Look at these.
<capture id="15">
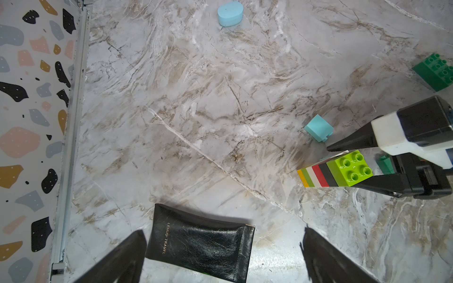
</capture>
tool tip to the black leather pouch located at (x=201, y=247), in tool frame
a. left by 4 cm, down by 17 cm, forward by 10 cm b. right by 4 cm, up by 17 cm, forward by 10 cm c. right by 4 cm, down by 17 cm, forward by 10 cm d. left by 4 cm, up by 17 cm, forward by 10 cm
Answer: a
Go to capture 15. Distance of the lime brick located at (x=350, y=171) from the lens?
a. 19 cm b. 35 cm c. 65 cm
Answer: a
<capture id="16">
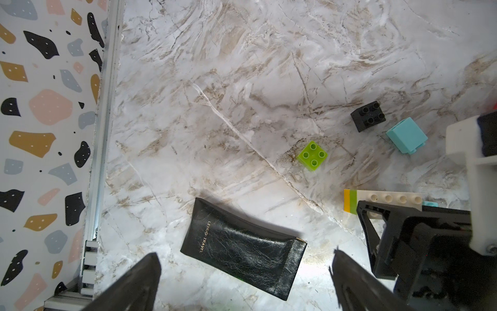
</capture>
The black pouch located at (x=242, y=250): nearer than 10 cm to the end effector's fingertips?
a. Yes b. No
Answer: b
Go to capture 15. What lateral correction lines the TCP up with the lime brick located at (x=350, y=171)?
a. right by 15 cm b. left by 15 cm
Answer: a
